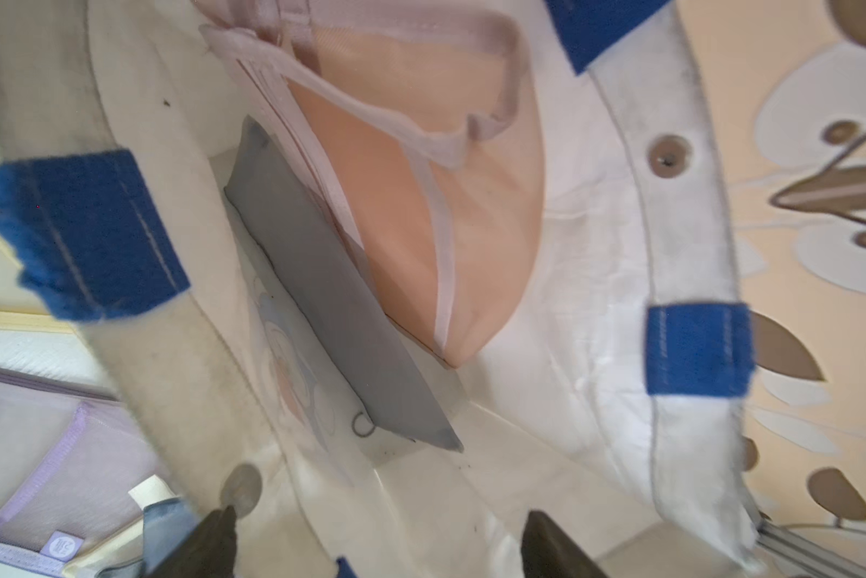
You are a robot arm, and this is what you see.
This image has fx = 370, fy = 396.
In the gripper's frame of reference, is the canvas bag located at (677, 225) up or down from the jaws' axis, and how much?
up by 5.4 cm
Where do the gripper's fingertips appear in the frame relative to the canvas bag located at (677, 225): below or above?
below
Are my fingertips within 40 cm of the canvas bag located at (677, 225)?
yes
